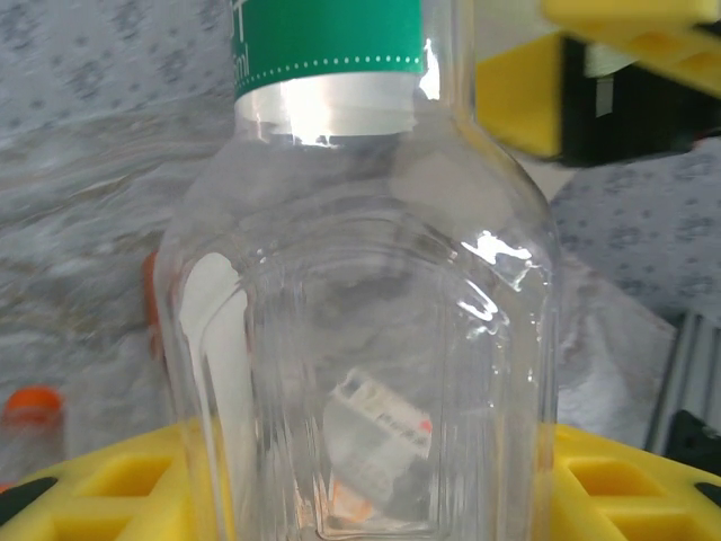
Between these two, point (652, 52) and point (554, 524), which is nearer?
point (554, 524)

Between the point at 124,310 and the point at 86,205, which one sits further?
the point at 86,205

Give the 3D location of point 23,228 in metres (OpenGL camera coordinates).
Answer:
(-0.317, 0.040, -0.404)

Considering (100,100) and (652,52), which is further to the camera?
(100,100)

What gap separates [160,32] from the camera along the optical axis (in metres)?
0.554

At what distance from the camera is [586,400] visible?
18.43 inches

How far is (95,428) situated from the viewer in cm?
31.4

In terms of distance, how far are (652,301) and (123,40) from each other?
2.678ft

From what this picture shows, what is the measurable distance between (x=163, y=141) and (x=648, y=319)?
26.63 inches

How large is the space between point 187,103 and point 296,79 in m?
0.615

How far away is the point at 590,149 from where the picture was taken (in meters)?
0.211

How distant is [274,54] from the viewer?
8.0 centimetres

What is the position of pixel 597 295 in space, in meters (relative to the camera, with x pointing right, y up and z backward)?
(0.315, -0.034, -0.598)

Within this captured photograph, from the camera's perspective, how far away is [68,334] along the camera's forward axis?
35.2 centimetres

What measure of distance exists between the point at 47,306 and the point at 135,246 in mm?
93

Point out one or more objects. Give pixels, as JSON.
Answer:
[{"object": "green-label bottle", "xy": [361, 338]}]

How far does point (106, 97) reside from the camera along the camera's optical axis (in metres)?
0.554

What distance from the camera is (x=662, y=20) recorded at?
0.095 m
